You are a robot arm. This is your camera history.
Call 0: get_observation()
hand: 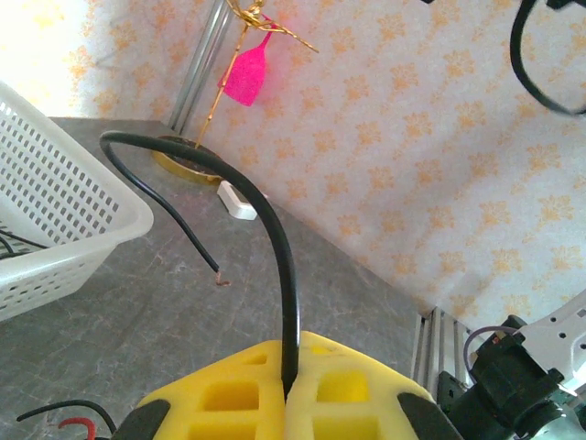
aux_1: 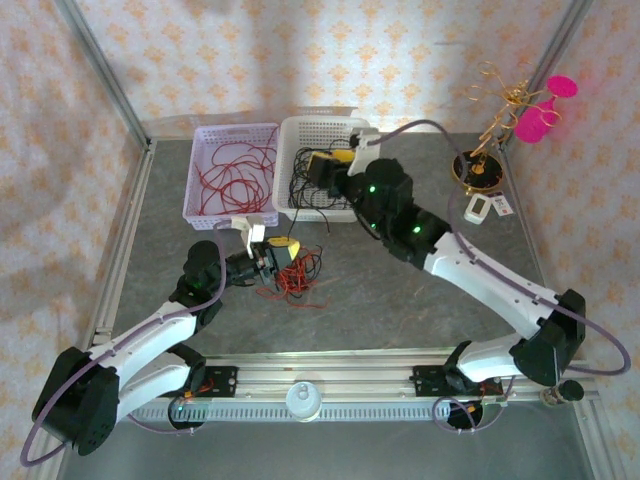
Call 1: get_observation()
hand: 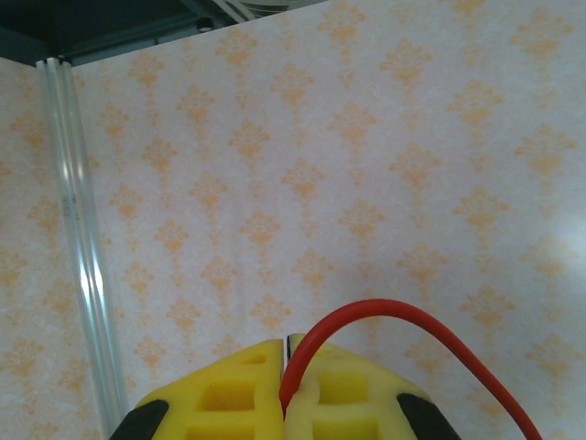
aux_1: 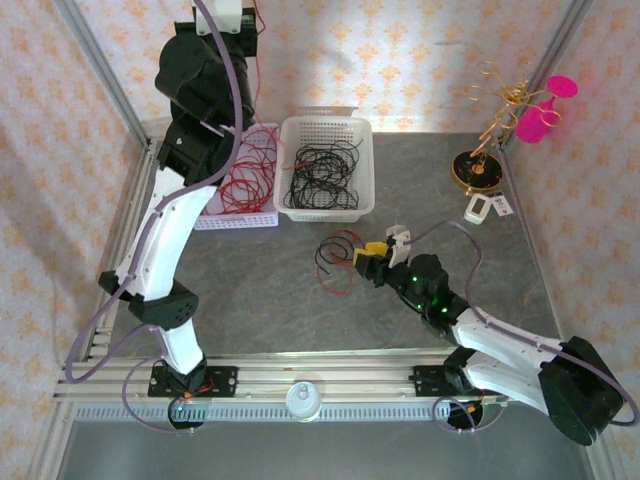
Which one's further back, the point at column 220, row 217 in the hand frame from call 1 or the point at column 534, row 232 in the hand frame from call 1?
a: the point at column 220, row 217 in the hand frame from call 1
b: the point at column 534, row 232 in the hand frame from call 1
a
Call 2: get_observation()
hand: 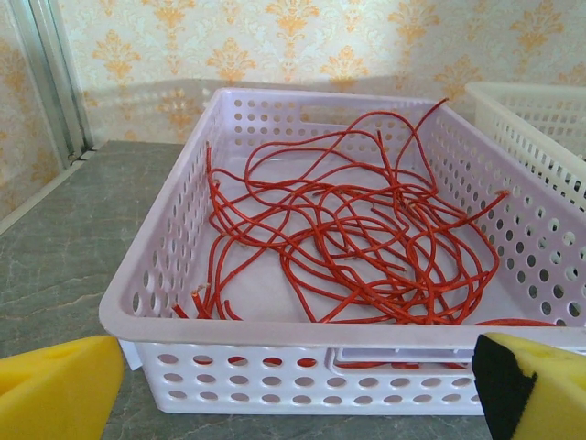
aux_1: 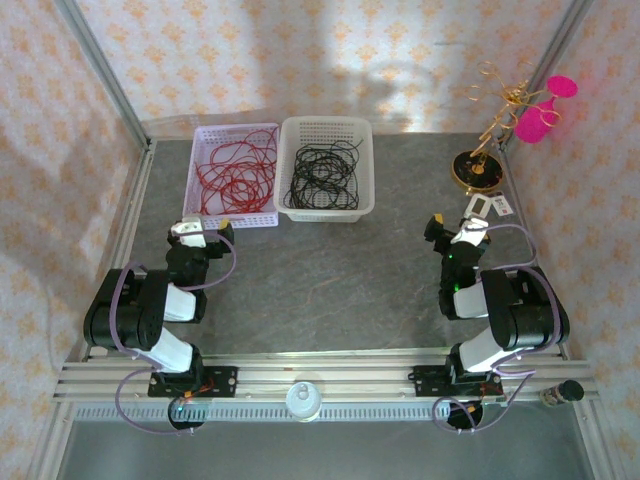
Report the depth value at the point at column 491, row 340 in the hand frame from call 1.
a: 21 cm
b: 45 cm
b
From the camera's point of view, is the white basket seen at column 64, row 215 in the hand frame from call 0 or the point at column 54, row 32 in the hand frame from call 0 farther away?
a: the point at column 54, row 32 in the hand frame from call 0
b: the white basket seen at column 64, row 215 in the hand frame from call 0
a
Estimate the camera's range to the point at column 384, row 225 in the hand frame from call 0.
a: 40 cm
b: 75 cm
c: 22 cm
b
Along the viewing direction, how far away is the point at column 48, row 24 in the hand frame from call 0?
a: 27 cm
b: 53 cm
b
